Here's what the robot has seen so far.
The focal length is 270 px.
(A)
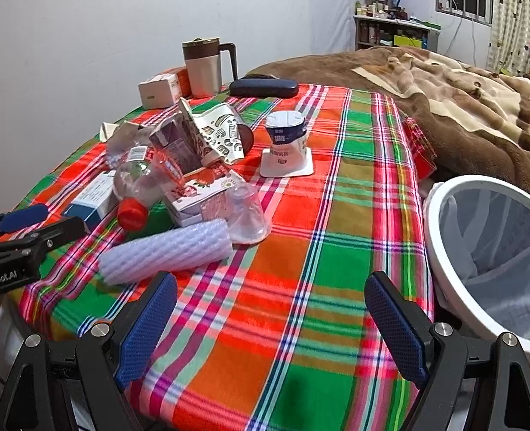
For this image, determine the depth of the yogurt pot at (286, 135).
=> 26.9 centimeters.
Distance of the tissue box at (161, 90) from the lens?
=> 50.2 centimeters.
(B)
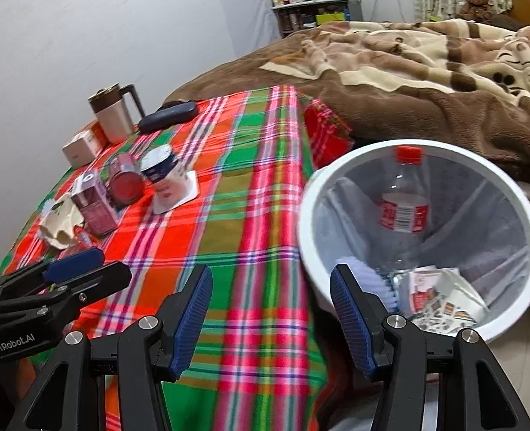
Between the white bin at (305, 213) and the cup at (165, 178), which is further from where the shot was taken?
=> The cup.
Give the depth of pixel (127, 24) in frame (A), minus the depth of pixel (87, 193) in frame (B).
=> 52.0 centimeters.
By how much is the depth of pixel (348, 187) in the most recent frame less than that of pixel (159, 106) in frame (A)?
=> 23.8 centimeters.
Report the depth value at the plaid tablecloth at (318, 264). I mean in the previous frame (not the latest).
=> 20.7 centimeters.
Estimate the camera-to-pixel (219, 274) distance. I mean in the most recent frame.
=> 22.1 centimeters.
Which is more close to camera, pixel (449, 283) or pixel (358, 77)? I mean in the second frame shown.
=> Pixel (449, 283).
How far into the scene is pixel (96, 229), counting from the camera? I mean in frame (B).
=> 29.2 centimeters.
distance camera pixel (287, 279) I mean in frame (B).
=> 20.2 centimeters.
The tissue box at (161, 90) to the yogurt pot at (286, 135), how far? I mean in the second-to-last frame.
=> 38.9 centimeters.
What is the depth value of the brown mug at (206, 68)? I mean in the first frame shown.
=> 50.8 centimeters.
